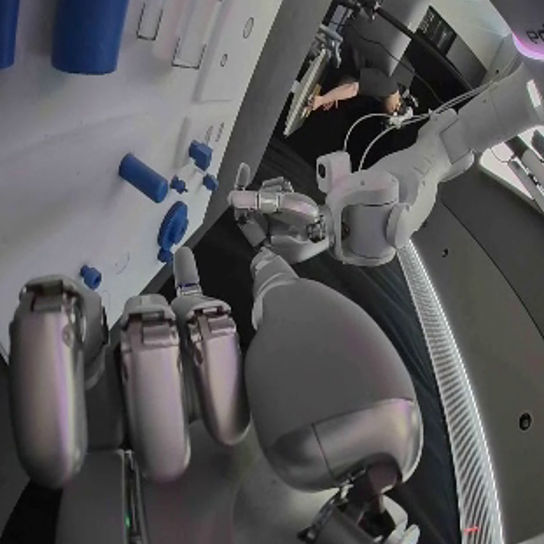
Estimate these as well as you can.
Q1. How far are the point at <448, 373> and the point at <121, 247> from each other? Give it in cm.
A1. 169.9 cm.

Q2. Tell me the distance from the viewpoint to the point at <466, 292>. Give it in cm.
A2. 140.1 cm.

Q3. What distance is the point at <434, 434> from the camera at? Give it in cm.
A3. 92.2 cm.

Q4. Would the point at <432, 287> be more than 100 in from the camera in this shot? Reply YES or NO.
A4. NO.

